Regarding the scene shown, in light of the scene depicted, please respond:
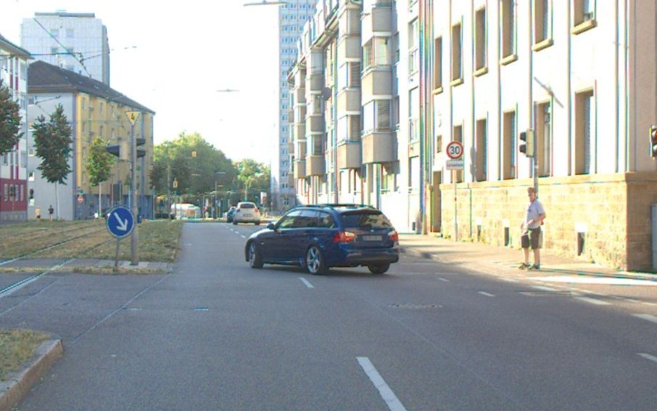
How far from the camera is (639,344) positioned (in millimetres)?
13044

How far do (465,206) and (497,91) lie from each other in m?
5.18

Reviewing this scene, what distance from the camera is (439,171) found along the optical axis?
45.5 meters

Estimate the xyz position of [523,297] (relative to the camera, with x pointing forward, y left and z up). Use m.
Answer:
(19.01, -3.08, -1.39)

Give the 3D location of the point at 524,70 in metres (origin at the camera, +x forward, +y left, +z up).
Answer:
(33.39, -5.47, 3.61)

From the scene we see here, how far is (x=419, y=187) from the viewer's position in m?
47.2

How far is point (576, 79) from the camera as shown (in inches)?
1156

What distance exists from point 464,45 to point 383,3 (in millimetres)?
14370

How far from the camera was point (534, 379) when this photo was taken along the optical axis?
34.6 feet

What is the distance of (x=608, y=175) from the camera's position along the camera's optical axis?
1055 inches

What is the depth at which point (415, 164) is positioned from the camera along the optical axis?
49229 millimetres

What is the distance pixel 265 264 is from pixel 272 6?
17.7 m

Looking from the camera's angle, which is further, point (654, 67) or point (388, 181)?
point (388, 181)

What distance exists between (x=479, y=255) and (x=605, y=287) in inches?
384

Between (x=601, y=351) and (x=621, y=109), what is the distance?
583 inches

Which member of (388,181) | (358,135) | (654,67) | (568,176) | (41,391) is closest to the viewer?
(41,391)

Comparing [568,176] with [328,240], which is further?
[568,176]

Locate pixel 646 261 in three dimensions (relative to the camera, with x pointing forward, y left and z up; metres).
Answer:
(25.81, -6.78, -1.13)

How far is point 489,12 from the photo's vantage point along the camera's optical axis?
36946 millimetres

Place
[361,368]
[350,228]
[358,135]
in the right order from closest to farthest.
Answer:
1. [361,368]
2. [350,228]
3. [358,135]

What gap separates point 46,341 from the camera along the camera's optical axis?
11.3 m

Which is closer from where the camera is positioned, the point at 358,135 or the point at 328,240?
the point at 328,240

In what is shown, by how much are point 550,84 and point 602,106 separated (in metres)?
4.06
